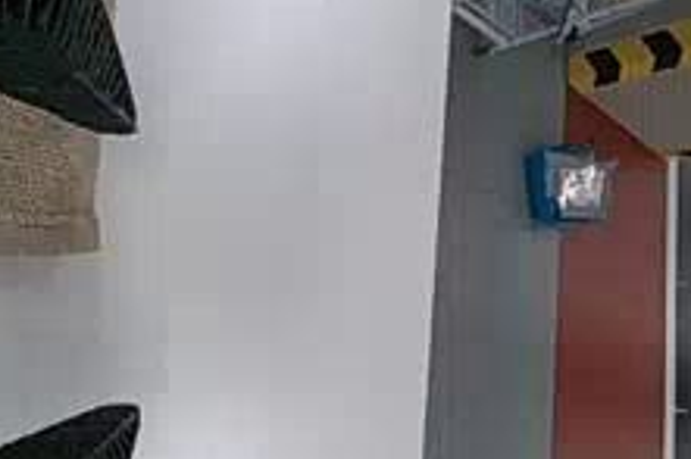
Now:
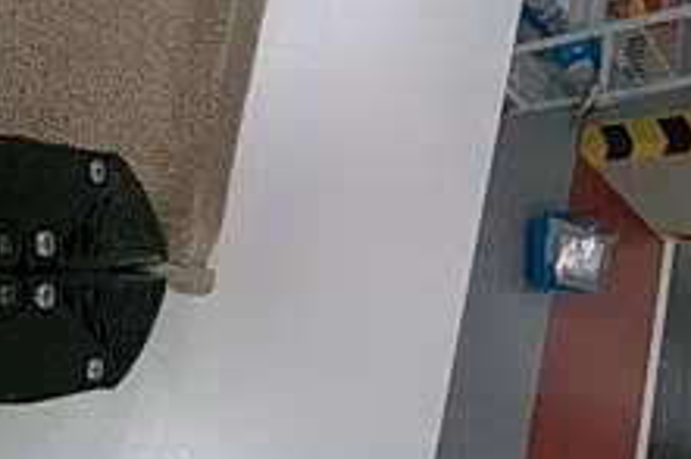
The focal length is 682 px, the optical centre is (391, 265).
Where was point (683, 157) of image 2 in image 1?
[672, 72]
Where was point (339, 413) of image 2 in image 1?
[318, 335]
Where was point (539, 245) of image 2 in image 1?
[539, 180]
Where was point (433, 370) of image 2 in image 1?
[409, 287]
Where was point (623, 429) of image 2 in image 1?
[649, 352]
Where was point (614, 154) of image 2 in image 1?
[603, 79]
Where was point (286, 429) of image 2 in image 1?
[266, 354]
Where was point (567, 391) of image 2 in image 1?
[587, 322]
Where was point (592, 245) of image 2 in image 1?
[592, 173]
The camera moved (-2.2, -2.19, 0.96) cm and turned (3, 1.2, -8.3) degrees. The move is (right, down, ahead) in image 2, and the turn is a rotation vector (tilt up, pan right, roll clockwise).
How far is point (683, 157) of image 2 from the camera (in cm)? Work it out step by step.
Match in image 1: (672, 72)
Lens distortion: small
With the camera's turn undone = (672, 72) rotated by (-3, -1.2, 8.3) degrees = (674, 152)
Disparity in x = 674 - 683 = -9 px, too small to triangulate
Depth ~ 212.4 cm
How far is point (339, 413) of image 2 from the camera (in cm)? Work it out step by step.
Match in image 1: (318, 335)
Lens distortion: small
With the camera's turn undone = (318, 335) rotated by (-3, -1.2, 8.3) degrees = (291, 359)
Disparity in y = 359 - 413 = -54 px
Pixels from centre = 359 - 265 = 94 px
Depth = (focal length * move down - pixels from centre * move ahead) / disparity = (682 * (-2.19) - 94 * 0.96) / (-54) = (-1493.58 - 90.24) / (-54) = -1583.82 / (-54) = 29.3 cm
